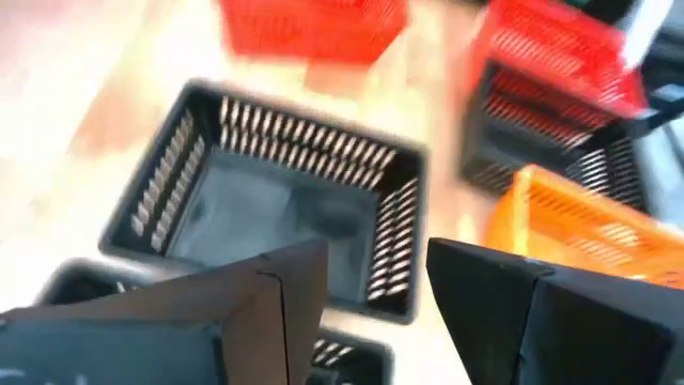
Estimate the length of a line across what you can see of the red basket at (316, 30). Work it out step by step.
True size ≈ 14.1 cm
Edge pixels: (226, 32), (399, 32)
Size in pixels = 399 − 226 = 173 px
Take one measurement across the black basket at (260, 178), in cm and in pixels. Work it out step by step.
True size ≈ 16.1 cm
Edge pixels: (140, 164), (419, 230)
Size in pixels = √((419 − 140)² + (230 − 164)²) = 287 px
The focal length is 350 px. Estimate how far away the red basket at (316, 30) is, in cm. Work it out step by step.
Distance from the camera = focal length × true size ÷ size in pixels = 350 × 14.1 ÷ 173 = 28.5 cm
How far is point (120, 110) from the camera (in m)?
0.25
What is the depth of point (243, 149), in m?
0.26
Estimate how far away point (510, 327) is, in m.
0.07
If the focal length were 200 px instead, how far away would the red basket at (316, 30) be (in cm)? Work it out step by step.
Distance from the camera = focal length × true size ÷ size in pixels = 200 × 14.1 ÷ 173 = 16.3 cm
